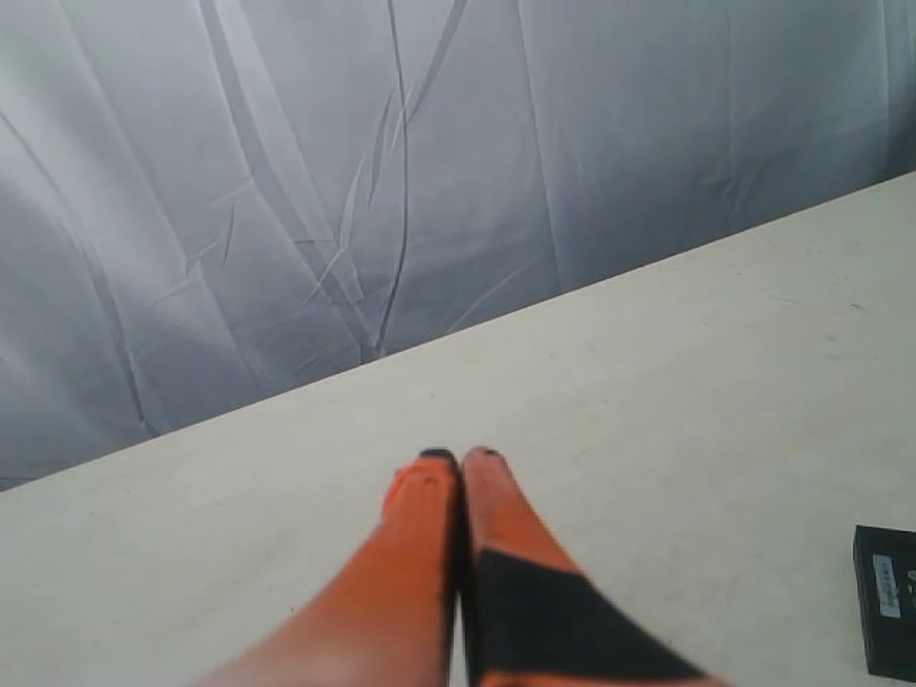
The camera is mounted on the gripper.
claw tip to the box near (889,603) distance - 37.7 cm
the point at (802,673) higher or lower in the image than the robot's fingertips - lower
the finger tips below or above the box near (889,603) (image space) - above
